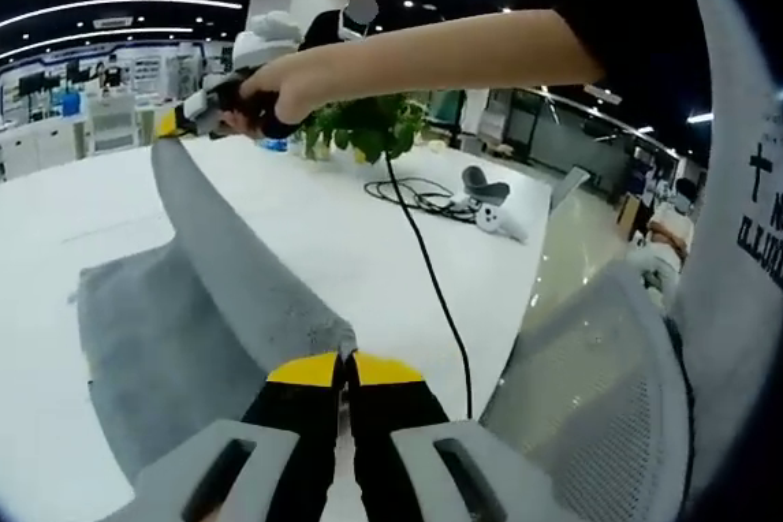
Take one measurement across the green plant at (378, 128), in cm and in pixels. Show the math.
True size: about 33.7 cm
Opposite edges: (305, 140), (424, 121)
Size in the image = sqrt((424 - 305)^2 + (140 - 121)^2) = 121 px
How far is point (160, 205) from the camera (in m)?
0.482
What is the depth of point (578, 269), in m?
2.229
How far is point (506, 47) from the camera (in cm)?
15.4
